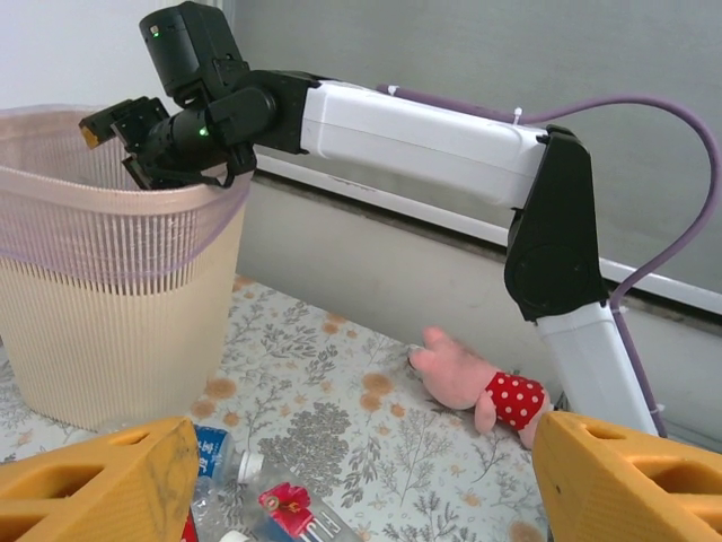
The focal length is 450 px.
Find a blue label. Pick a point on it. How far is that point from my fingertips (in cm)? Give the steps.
Where the fingertips would meet: at (365, 436), depth: about 9.3 cm
Blue label: at (211, 437), depth: about 44.2 cm
Forward = object depth - fingertip depth = 44.2 - 9.3 = 34.9 cm
Right of the fingertips: about -14.7 cm
Down from the fingertips: about 13.1 cm
Distance = sqrt(forward^2 + right^2 + down^2) = sqrt(34.9^2 + (-14.7)^2 + 13.1^2) = 40.1 cm
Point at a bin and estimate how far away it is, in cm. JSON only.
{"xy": [116, 270], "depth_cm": 38.5}
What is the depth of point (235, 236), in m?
0.503
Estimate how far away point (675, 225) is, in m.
0.631
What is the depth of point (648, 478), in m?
0.066
